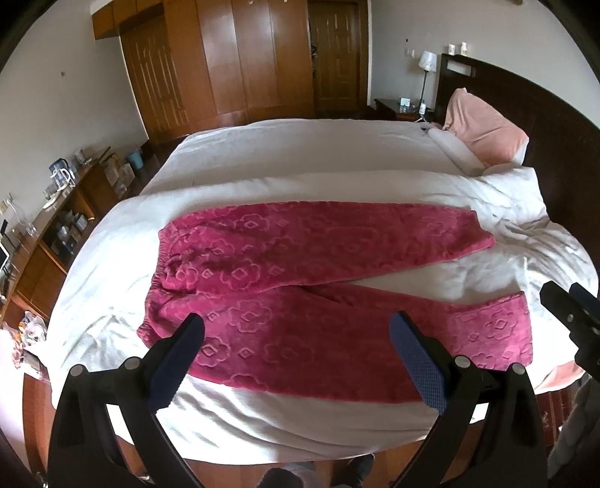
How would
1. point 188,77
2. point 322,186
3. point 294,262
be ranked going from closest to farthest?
point 294,262
point 322,186
point 188,77

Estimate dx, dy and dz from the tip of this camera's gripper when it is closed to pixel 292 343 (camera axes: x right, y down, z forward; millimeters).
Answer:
(-12, 148, 294)

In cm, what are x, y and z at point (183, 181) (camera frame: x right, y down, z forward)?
(-71.2, -41.7, 126.0)

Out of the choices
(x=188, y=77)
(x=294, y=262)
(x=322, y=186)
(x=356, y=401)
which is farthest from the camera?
(x=188, y=77)

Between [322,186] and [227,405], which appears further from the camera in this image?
[322,186]

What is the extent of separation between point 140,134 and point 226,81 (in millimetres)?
1845

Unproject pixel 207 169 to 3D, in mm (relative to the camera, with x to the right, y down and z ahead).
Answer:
(-573, -499, 1306)

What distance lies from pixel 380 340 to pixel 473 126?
142.3 centimetres

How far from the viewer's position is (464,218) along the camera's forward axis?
0.571 metres

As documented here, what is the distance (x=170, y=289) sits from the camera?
503 mm

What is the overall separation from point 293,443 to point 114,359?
0.500 m

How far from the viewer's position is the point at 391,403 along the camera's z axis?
339 millimetres

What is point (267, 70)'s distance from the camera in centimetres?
234.9

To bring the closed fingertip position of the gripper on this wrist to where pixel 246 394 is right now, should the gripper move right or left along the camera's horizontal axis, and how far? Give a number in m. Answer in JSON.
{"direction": "left", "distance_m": 0.100}

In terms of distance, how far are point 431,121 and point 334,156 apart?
1.139 meters

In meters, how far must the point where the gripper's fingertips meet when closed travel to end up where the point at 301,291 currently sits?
0.352

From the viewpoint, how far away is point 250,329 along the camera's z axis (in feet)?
1.465

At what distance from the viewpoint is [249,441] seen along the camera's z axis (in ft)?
1.047

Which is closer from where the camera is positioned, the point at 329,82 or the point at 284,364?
the point at 284,364

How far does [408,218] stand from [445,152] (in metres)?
0.969

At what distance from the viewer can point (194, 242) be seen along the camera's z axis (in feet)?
1.865

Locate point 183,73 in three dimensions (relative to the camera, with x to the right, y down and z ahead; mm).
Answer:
(-1649, -2501, 2284)

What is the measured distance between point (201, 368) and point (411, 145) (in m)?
1.497

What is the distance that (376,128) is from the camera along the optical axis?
139.1 centimetres

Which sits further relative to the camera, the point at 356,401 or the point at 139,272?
the point at 139,272

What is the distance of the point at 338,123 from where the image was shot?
1459 millimetres

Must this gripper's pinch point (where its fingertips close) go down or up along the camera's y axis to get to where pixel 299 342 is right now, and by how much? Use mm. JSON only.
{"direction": "down", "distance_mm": 146}
